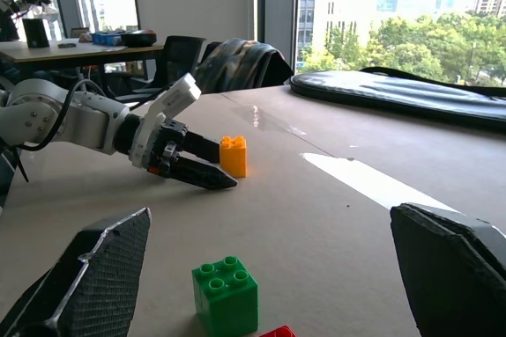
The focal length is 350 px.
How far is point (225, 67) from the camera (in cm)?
112.1
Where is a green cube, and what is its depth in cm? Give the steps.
Pixel: (226, 295)
Opposite edges: (212, 263), (242, 335)
Size in the image = sqrt((242 - 212)**2 + (335 - 263)**2) = 78 px
Actual size ~ 4.7 cm
Depth = focal length * actual size / size in the image = 350 * 4.7 / 78 = 21.1 cm
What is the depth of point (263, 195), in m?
0.368
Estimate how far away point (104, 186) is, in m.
0.390
